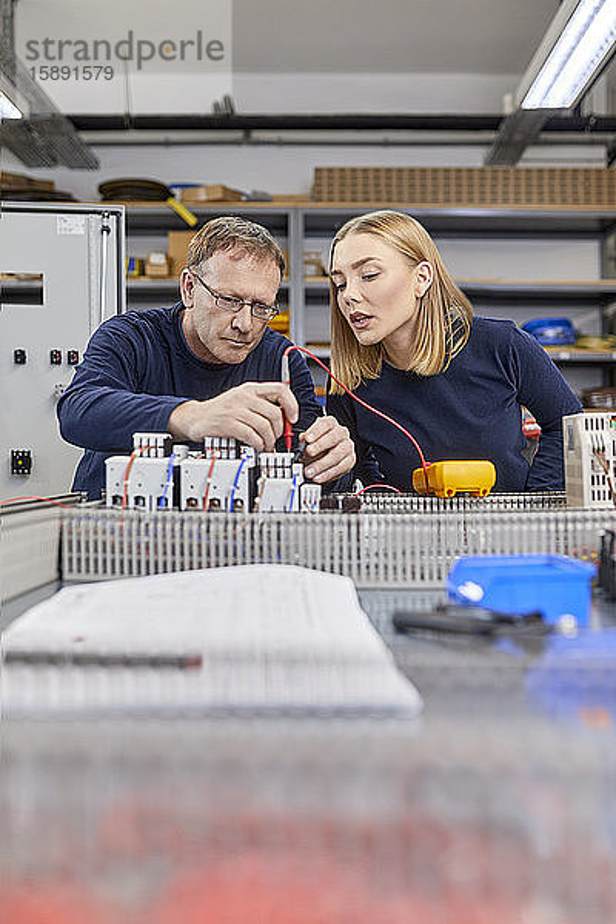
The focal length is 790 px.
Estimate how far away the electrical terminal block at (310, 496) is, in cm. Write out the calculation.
Opposite edges: (310, 482), (310, 513)
True span ~ 4.2 cm
Span in pixels = 513 - 482 = 31 px
Depth = focal length * true span / span in pixels = 790 * 4.2 / 31 = 107.0 cm
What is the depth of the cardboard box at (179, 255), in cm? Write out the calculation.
Opposite edges: (188, 230), (174, 279)
True span ~ 27.9 cm
Span in pixels = sqrt((188 - 174)**2 + (279 - 230)**2) = 51 px
Depth = focal length * true span / span in pixels = 790 * 27.9 / 51 = 432.2 cm
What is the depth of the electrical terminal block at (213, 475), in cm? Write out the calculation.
Opposite edges: (179, 474), (256, 474)
True span ~ 10.3 cm
Span in pixels = 256 - 179 = 77 px
Depth = focal length * true span / span in pixels = 790 * 10.3 / 77 = 105.7 cm
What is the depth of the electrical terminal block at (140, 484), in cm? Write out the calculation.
Opposite edges: (105, 483), (175, 483)
True span ~ 9.3 cm
Span in pixels = 175 - 105 = 70 px
Depth = focal length * true span / span in pixels = 790 * 9.3 / 70 = 105.0 cm
